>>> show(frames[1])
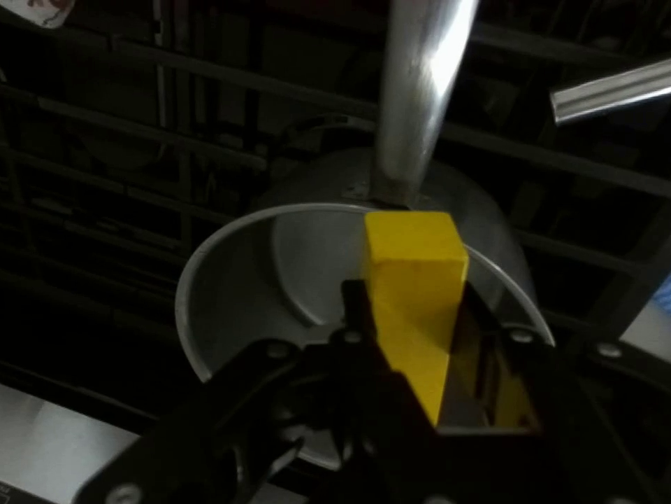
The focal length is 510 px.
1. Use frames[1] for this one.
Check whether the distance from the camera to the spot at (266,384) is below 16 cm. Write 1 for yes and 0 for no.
1
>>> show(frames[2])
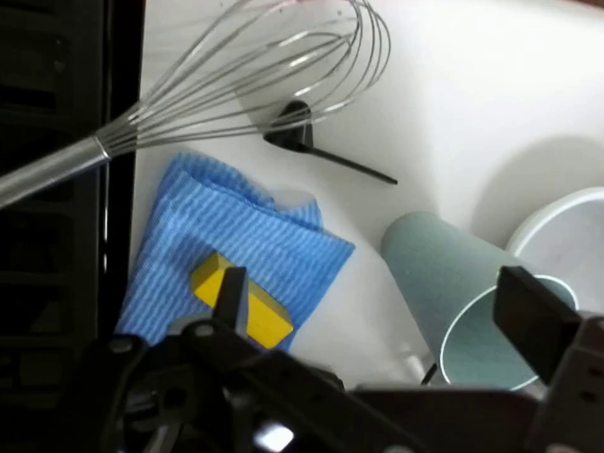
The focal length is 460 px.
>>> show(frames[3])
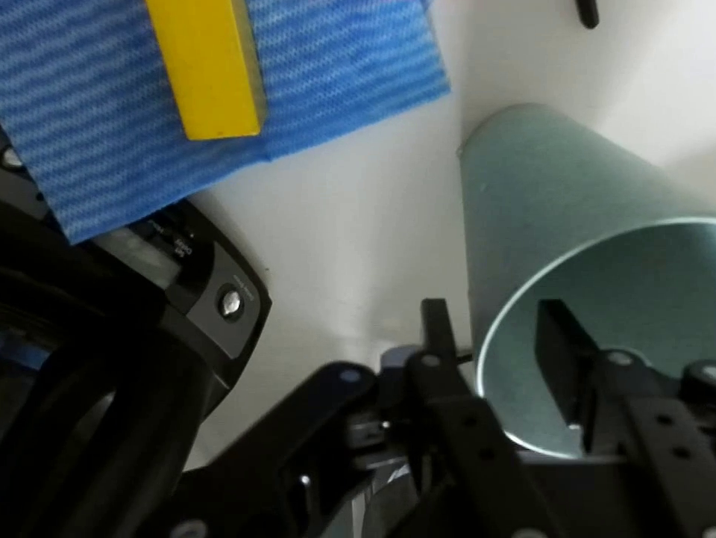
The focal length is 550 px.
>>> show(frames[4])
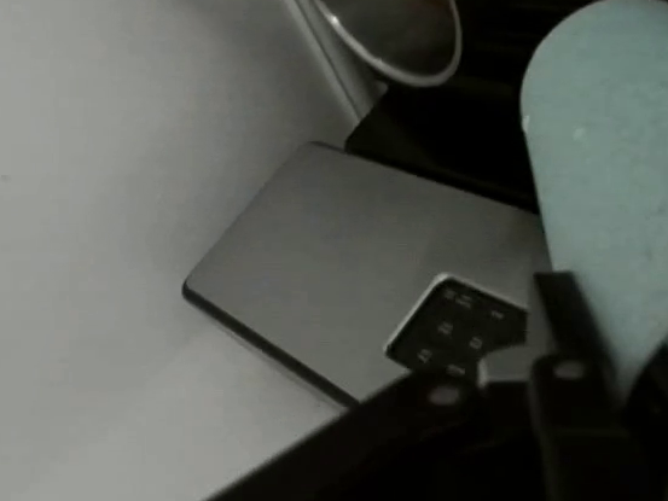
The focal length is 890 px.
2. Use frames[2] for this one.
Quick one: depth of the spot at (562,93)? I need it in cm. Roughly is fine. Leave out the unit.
36
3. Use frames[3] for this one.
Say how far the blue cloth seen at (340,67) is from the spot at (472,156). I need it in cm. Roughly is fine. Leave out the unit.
6
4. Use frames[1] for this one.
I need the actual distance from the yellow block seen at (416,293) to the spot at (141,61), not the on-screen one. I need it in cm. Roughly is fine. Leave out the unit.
24
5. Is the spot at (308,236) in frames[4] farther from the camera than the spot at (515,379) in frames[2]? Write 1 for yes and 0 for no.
1
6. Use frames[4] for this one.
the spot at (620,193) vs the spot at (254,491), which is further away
spot at (620,193)
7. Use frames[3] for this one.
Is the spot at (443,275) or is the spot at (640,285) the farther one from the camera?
spot at (443,275)
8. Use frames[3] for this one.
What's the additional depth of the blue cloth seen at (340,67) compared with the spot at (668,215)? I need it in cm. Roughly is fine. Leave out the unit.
10
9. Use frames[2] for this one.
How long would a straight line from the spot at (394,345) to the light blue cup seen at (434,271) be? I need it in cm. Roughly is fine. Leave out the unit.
15
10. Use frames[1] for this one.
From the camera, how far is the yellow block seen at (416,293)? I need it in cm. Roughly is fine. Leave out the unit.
16
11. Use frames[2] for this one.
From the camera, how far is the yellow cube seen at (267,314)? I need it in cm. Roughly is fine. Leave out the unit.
34
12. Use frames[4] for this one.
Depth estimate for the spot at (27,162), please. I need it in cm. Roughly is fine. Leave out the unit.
77
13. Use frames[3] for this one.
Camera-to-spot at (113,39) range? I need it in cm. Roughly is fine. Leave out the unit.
21
